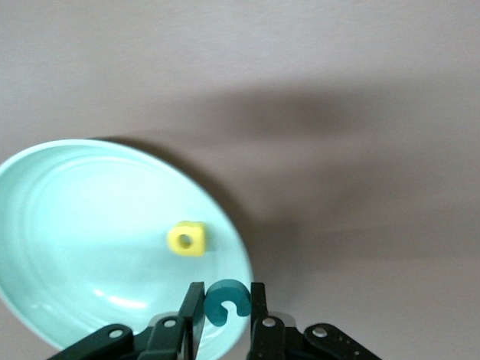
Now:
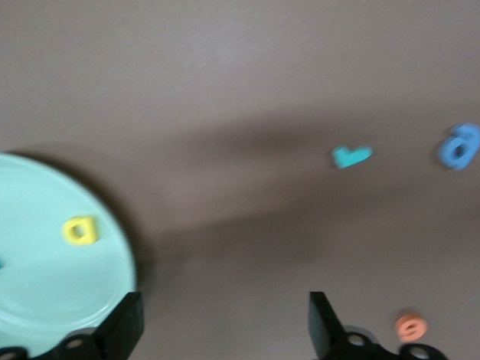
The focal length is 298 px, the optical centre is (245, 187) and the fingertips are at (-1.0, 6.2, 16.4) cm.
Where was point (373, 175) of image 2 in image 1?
out of view
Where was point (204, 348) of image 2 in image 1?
out of view
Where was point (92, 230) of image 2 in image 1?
[203, 241]
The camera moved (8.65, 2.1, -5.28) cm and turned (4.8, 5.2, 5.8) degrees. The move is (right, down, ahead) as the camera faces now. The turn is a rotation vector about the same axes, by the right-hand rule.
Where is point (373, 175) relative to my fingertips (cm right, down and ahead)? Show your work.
In image 1: out of view, so can't triangulate
Estimated depth ≈ 24.6 cm
Right of the camera = (x - centre x) * depth / focal length = (373 - 245) * 24.6 / 298 = 10.6 cm
Down from the camera = (y - centre y) * depth / focal length = (175 - 187) * 24.6 / 298 = -1.0 cm
Offset = (right, down, depth) - fingertips = (10.6, -1.0, 24.6) - (-1.0, 6.2, 16.4) = (11.6, -7.2, 8.2) cm
Would the fingertips close on that exact spot? no
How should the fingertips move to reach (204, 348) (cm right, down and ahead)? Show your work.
In image 1: out of view, so can't triangulate
Estimated depth ≈ 29.9 cm
Right of the camera ≈ -4.2 cm
Down from the camera ≈ 16.3 cm
Offset = (right, down, depth) - fingertips = (-4.2, 16.3, 29.9) - (-1.0, 6.2, 16.4) = (-3.2, 10.1, 13.5) cm
Would the fingertips close on that exact spot? no
